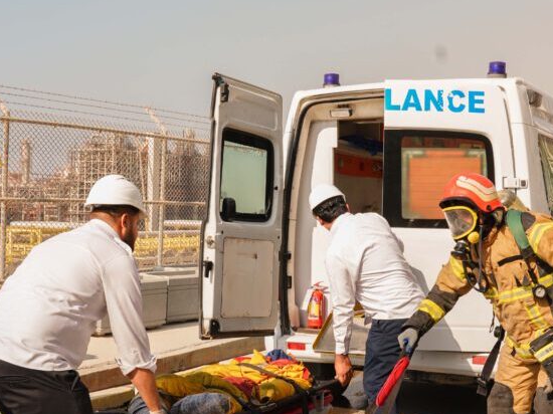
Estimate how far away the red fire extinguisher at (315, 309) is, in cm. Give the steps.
Edge pixels: (318, 284), (313, 328)
Physical span ~ 35.3 cm
Apparent span = sqrt((318 - 313)**2 + (328 - 284)**2) = 44 px
Focal length ~ 880 px
Depth = focal length * physical span / apparent span = 880 * 35.3 / 44 = 706.0 cm
